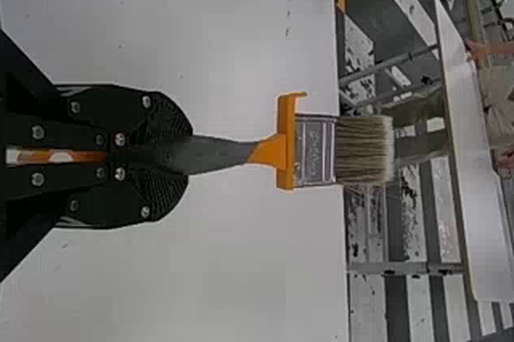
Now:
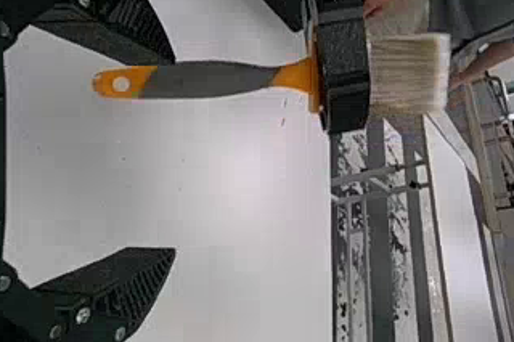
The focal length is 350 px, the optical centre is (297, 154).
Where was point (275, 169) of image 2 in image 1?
[281, 79]
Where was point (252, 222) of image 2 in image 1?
[260, 128]
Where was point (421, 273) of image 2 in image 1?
[431, 217]
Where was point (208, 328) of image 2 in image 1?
[220, 223]
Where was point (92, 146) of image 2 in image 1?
[86, 30]
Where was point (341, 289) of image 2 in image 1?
[352, 230]
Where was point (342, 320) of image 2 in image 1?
[354, 258]
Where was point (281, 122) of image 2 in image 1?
[286, 33]
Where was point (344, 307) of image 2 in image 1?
[356, 247]
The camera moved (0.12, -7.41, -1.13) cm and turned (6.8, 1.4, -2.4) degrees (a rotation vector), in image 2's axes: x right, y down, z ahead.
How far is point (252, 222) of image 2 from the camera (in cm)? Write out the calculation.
Same point in image 1: (260, 128)
Lens distortion: small
With the camera's turn undone = (260, 128) rotated by (-6.8, -1.4, 2.4) degrees = (252, 168)
Disparity in y = 168 - 222 = -54 px
Pixels from centre = 168 - 154 = 14 px
Depth = (focal length * move down - pixels from centre * move ahead) / disparity = (350 * (-7.41) - 14 * (-1.13)) / (-54) = (-2593.5 - (-15.82)) / (-54) = -2577.68 / (-54) = 47.7 cm
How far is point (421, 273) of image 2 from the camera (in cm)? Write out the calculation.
Same point in image 1: (431, 217)
Lens distortion: small
With the camera's turn undone = (431, 217) rotated by (-6.8, -1.4, 2.4) degrees = (421, 266)
Disparity in y = 266 - 273 = -7 px, too small to triangulate
Depth ~ 294.8 cm
